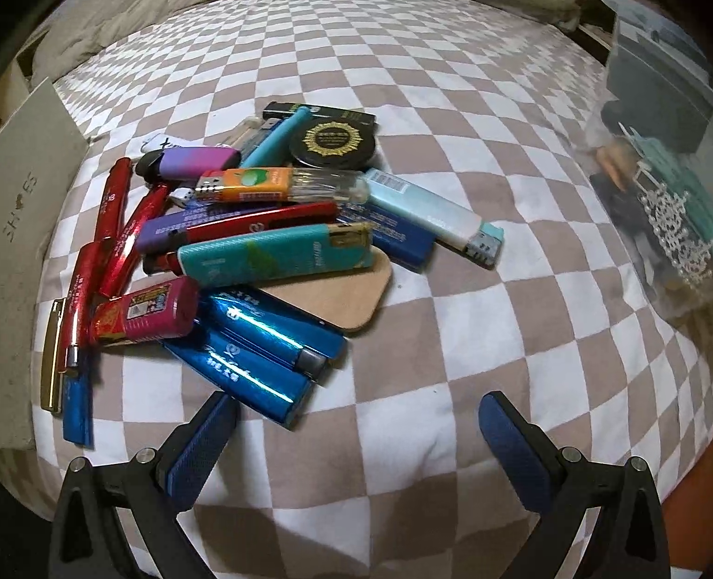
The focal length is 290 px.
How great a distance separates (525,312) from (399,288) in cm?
6.8

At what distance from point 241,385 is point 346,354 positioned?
0.151 ft

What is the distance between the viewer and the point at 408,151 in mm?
176

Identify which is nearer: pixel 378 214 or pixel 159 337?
pixel 159 337

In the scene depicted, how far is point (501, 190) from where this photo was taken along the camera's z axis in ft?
0.552

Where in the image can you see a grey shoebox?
[18, 252]

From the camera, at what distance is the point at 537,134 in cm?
21.0

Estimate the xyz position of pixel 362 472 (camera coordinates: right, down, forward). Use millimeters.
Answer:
(2, 74, 100)

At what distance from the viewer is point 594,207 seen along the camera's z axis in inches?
7.07

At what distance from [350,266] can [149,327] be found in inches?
3.48

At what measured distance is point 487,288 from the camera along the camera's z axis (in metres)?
0.135

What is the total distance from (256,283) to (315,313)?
0.095ft

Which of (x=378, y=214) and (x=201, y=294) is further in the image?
(x=378, y=214)

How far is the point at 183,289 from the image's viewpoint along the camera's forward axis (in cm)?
9.7

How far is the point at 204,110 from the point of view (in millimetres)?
194

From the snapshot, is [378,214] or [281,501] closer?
[281,501]

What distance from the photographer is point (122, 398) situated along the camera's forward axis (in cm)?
10.4

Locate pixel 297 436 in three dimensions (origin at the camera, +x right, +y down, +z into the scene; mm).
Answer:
(-25, 60, 105)
